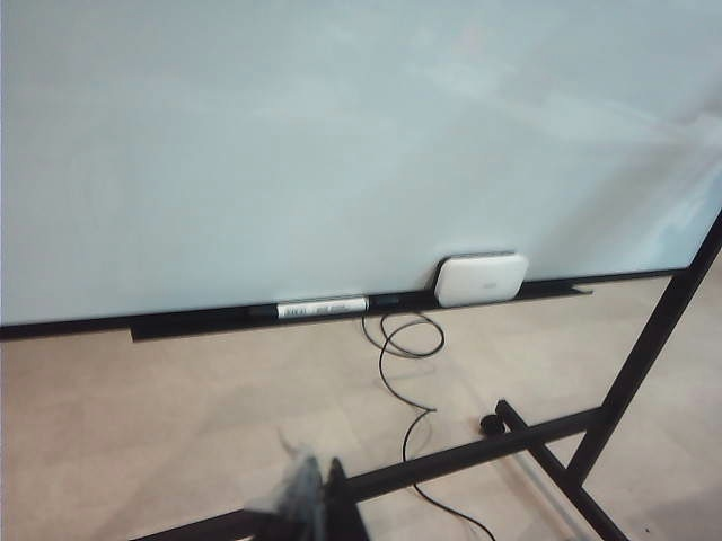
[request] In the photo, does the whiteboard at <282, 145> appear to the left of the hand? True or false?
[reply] True.
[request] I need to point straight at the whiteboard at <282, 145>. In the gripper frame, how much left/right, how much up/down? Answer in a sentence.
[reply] The alignment correction needed for the whiteboard at <282, 145> in the gripper frame is 2.9 in left and 1.8 in down.
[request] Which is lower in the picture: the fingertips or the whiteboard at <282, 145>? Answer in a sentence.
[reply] The fingertips are lower in the picture.
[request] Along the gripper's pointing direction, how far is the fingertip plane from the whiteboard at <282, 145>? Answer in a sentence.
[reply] The axial distance from the jaws to the whiteboard at <282, 145> is 15.6 in.
